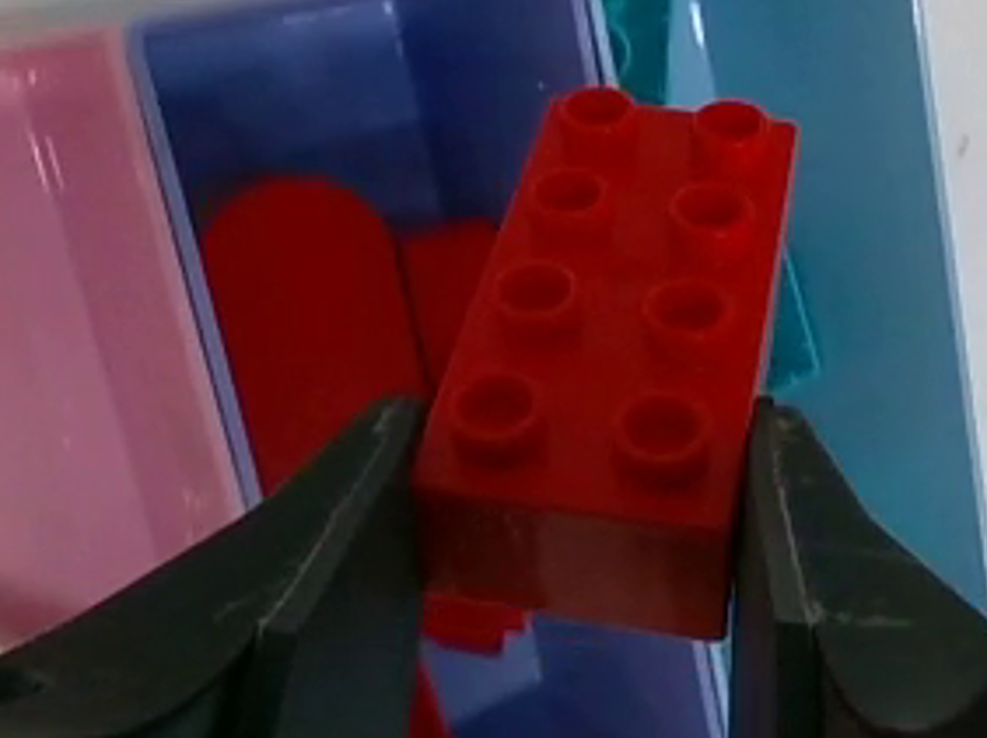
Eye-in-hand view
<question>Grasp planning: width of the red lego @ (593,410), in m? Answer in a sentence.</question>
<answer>The physical width of the red lego @ (593,410) comes out to 0.031 m.</answer>
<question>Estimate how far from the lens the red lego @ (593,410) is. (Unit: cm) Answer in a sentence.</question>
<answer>The red lego @ (593,410) is at a depth of 13.5 cm.</answer>
